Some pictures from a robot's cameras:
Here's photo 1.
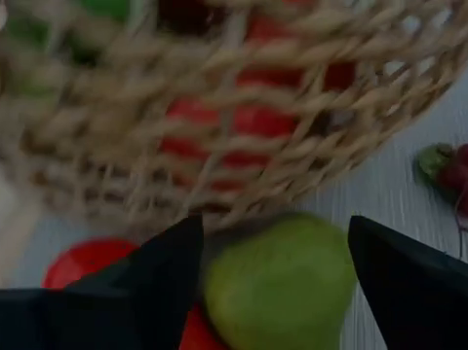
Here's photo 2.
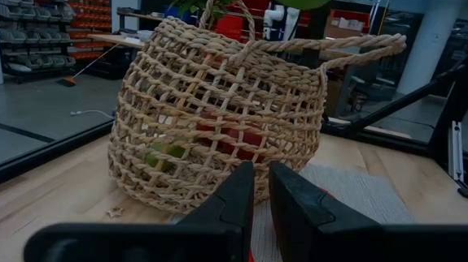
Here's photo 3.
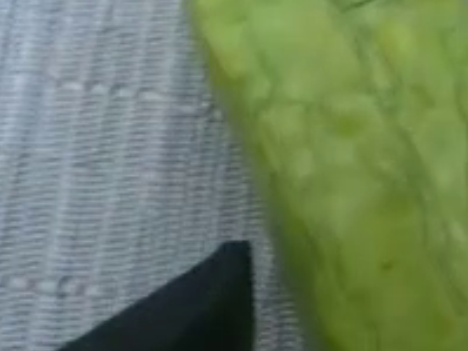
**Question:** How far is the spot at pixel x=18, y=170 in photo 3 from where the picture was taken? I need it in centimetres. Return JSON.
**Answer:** {"estimate_cm": 13.0}

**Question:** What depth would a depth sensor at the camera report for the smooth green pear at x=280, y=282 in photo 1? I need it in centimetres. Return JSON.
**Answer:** {"estimate_cm": 13.5}

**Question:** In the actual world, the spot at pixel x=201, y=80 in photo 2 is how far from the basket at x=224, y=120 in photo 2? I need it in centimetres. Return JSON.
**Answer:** {"estimate_cm": 4.6}

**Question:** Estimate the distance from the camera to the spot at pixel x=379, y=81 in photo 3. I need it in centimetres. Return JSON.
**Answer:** {"estimate_cm": 9.6}

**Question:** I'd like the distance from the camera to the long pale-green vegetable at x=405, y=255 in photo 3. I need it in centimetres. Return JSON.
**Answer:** {"estimate_cm": 9.1}

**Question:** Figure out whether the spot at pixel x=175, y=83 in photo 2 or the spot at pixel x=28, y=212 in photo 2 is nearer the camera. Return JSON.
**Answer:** {"estimate": "spot at pixel x=175, y=83 in photo 2"}

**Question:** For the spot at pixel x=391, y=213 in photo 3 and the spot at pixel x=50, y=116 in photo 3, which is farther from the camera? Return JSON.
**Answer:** {"estimate": "spot at pixel x=50, y=116 in photo 3"}

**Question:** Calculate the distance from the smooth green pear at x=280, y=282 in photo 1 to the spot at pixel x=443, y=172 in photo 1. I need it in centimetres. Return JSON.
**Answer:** {"estimate_cm": 16.9}

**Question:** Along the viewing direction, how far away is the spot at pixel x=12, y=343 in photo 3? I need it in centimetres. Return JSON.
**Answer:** {"estimate_cm": 12.6}

